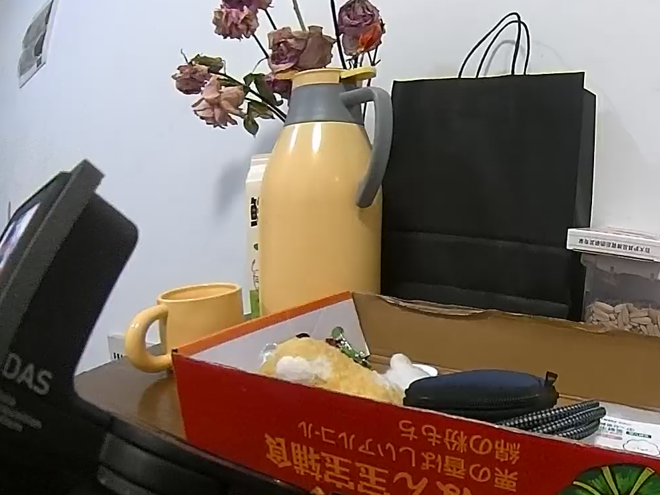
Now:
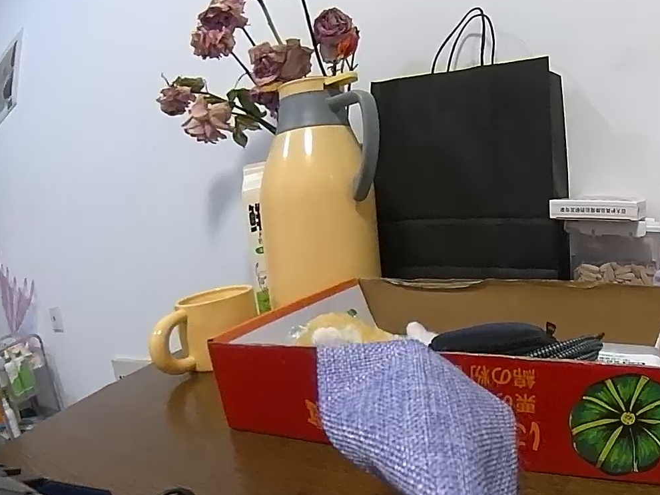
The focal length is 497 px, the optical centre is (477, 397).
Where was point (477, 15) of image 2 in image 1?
[514, 21]
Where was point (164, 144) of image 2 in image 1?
[177, 124]
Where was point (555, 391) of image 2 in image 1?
[541, 470]
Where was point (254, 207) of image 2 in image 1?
[255, 201]
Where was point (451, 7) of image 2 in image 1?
[488, 10]
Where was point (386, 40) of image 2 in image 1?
[416, 36]
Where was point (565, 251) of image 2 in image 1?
[579, 285]
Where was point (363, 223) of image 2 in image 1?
[365, 231]
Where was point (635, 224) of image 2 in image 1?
[658, 265]
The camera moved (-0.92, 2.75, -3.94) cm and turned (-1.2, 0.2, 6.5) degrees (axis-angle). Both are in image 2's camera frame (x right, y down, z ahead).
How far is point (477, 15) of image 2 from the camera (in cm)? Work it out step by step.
Match in image 1: (514, 21)
Lens distortion: too large to triangulate
Depth ≈ 53.9 cm
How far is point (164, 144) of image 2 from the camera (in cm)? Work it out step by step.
Match in image 1: (177, 124)
Lens distortion: too large to triangulate
Depth ≈ 80.4 cm
